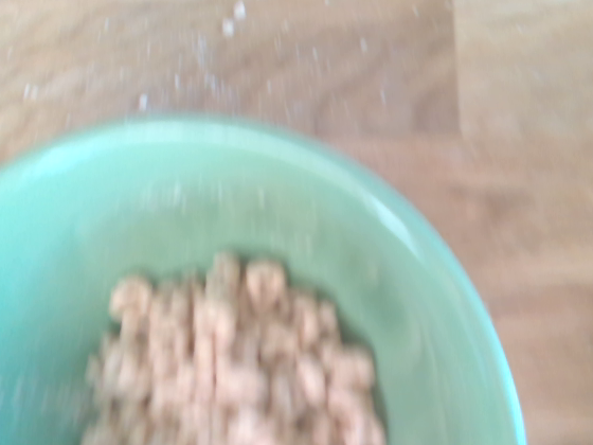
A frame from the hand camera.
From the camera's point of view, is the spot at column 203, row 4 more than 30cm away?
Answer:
no
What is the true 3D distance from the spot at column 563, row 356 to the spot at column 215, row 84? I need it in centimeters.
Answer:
15.5
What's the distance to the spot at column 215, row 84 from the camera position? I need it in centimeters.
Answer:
23.0
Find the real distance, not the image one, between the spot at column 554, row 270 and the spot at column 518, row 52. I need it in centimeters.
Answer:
7.9
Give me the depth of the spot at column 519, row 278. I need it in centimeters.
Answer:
22.5
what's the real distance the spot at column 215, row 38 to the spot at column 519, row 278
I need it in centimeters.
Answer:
13.7
